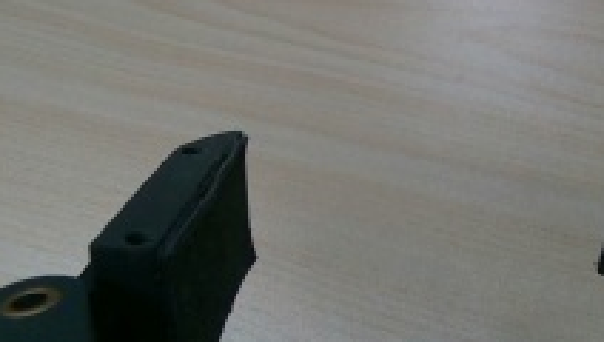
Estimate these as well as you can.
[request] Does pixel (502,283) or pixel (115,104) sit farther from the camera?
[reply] pixel (115,104)
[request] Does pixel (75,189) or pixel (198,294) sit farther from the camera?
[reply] pixel (75,189)
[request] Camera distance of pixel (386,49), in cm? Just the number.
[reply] 18.6
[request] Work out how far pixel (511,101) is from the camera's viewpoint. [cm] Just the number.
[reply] 16.6
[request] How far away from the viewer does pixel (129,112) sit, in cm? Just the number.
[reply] 18.4
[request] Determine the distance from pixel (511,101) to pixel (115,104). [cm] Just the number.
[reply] 11.4
